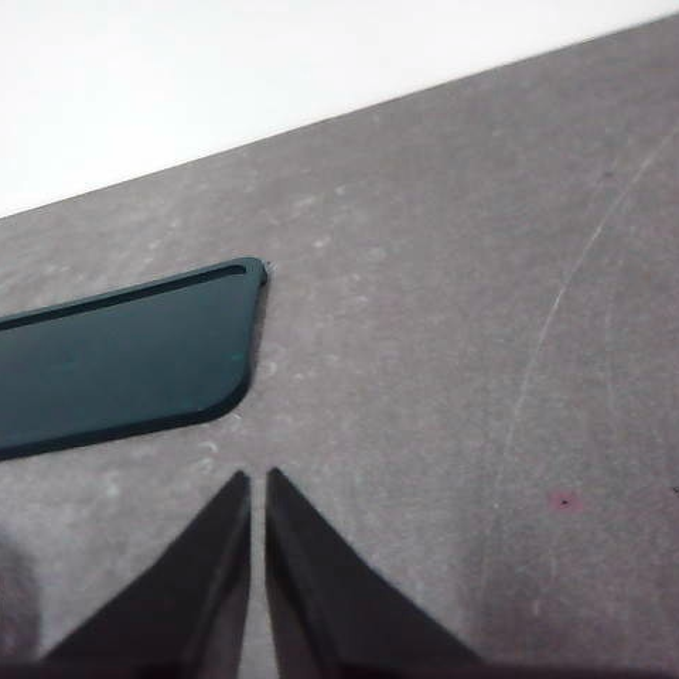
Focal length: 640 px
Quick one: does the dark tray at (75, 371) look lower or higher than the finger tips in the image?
higher
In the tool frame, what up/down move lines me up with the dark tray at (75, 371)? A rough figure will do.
down: 10 cm
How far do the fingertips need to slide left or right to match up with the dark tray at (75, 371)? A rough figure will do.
left: 12 cm
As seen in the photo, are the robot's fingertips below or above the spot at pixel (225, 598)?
above
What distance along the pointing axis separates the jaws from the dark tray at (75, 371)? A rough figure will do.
28 cm
